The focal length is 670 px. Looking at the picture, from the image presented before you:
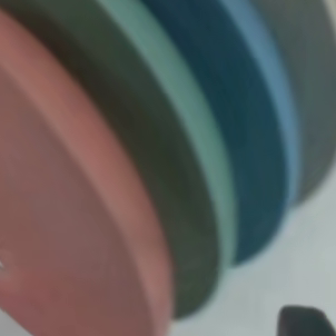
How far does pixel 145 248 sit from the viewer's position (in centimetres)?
22.5

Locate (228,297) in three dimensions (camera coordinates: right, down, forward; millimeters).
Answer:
(41, 88, 459)

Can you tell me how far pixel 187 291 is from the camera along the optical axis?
0.869 feet

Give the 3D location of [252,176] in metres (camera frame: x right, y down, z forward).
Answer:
(0.031, 0.003, 0.250)

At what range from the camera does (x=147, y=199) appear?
227 mm

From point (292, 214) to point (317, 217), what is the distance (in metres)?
0.023

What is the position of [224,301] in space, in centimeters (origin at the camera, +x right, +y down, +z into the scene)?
(3.8, 9.1, 45.7)

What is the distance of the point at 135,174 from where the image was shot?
0.733 feet

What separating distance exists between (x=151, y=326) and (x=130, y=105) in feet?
0.263

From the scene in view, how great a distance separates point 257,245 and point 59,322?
10.4 centimetres

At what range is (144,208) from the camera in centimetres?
22.4

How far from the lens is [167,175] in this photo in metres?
0.229

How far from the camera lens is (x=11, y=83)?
0.692 ft

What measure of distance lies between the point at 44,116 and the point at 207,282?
0.095 meters

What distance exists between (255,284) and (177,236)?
241mm

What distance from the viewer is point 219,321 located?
17.86 inches

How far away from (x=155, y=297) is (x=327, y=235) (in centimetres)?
29.9

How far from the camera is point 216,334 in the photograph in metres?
0.451
